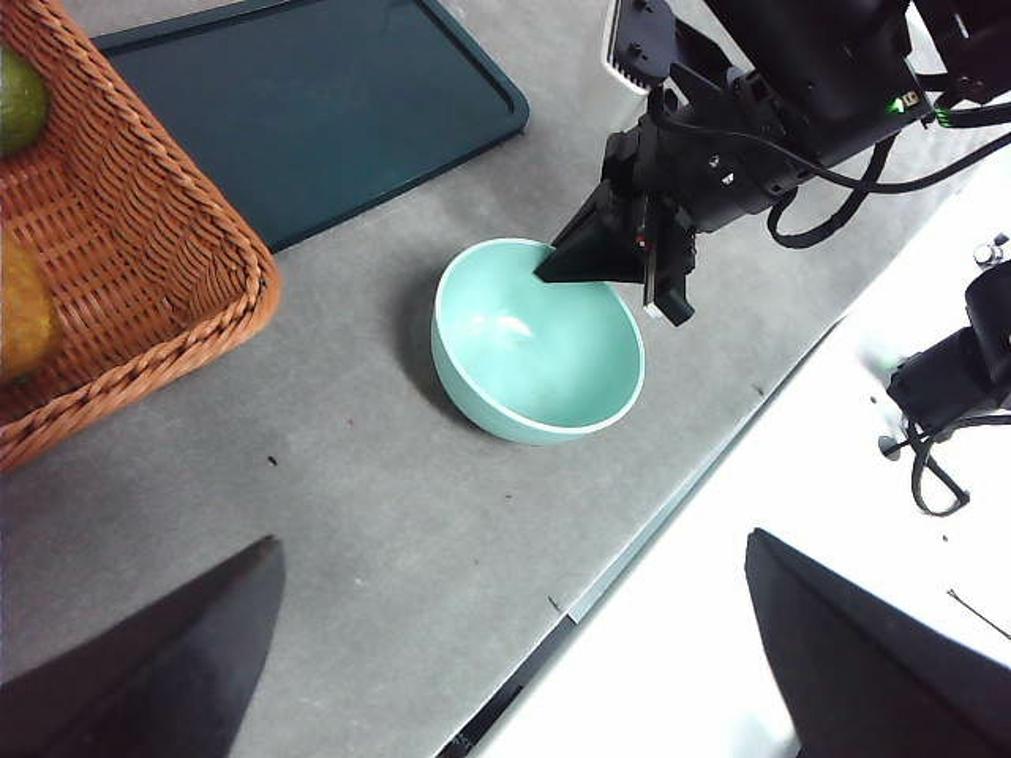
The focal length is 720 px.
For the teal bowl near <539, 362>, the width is 117 millimetres.
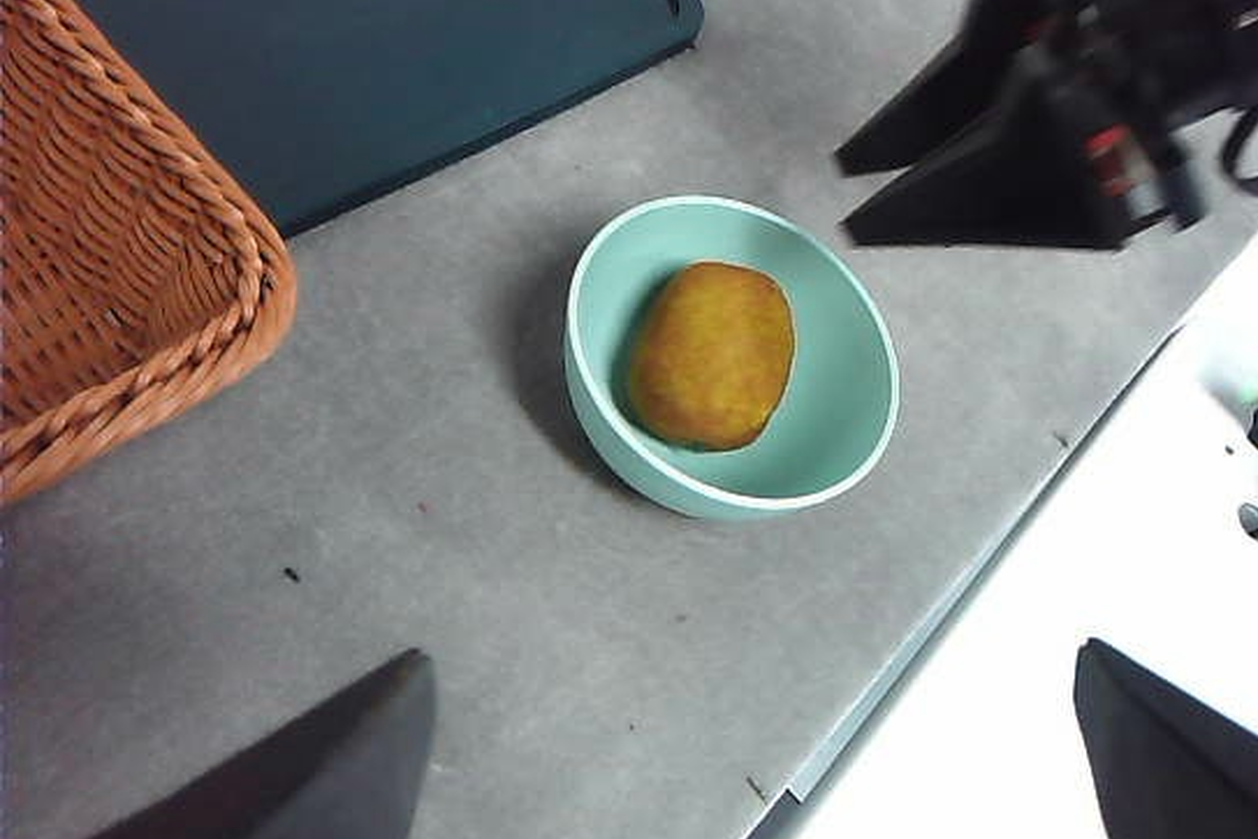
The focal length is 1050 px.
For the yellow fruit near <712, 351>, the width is 54 millimetres.
